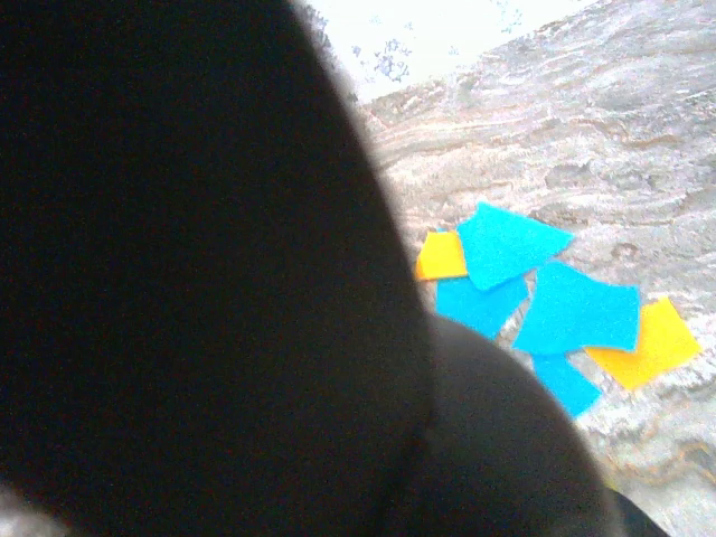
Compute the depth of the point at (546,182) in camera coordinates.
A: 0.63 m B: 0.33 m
B
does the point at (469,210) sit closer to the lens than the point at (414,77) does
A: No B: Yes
B
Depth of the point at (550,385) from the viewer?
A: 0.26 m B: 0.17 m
A
